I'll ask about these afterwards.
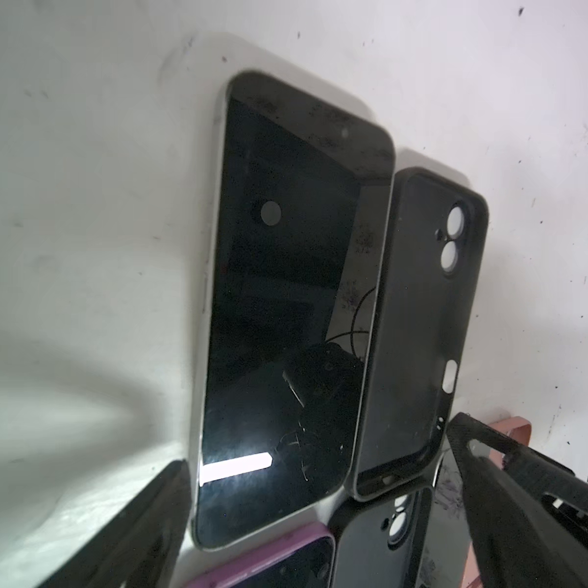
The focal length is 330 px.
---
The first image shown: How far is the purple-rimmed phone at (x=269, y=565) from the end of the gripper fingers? approx. 62 millimeters
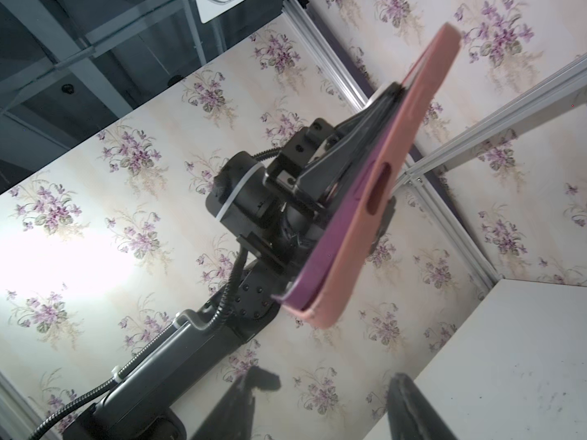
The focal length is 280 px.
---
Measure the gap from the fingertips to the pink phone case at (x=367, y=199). approx. 65 millimeters
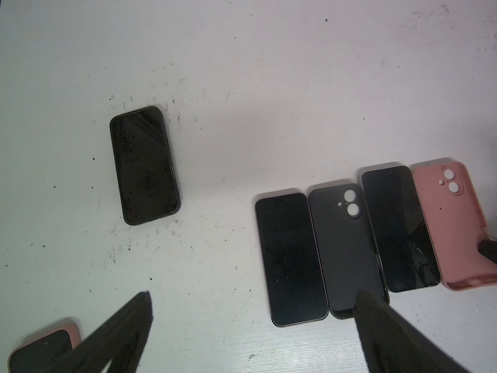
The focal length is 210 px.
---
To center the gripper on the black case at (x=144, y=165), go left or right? left
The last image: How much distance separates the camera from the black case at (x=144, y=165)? approx. 289 millimeters
